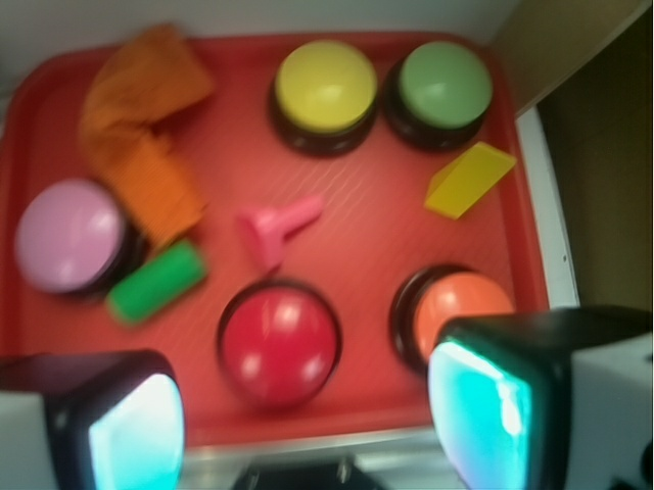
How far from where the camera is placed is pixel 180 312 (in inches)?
9.59

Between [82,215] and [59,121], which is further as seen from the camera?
[59,121]

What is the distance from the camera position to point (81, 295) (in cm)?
23.0

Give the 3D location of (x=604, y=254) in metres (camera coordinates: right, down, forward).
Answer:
(0.242, 0.004, 0.259)

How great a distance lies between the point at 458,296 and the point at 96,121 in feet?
0.885

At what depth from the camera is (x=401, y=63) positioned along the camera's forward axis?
255 millimetres

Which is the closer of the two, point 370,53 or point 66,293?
point 66,293

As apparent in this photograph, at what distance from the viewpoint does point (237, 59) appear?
271mm

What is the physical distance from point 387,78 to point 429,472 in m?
0.304

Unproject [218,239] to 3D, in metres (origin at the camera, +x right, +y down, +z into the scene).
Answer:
(-0.069, -0.008, 0.253)

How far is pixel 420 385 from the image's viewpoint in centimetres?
24.7

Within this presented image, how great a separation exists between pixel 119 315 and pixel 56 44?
231 mm

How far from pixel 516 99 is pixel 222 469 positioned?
0.364 m

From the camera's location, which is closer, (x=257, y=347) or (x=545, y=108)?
(x=257, y=347)

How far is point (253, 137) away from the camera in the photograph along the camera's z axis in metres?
0.266

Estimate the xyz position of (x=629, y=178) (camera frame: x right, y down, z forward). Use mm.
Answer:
(245, -55, 234)

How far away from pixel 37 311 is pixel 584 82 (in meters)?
0.473

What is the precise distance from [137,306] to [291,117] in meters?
0.171

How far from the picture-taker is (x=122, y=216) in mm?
233

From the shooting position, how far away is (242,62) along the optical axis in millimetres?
272

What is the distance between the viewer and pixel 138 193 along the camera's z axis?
0.233 m
